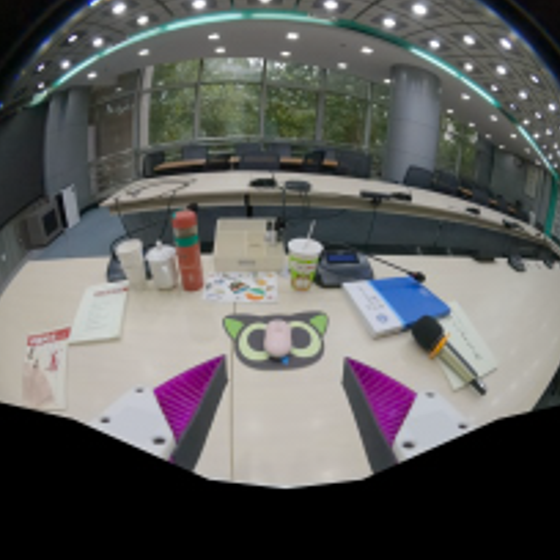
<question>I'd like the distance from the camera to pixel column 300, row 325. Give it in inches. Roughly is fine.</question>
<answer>22 inches</answer>
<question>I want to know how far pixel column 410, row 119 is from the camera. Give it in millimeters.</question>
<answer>2882 millimeters</answer>
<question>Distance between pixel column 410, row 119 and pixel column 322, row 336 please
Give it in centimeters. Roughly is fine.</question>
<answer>420 centimeters</answer>
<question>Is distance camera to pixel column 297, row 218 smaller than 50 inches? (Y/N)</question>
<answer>N</answer>
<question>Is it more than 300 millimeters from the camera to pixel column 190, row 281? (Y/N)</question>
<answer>Y</answer>
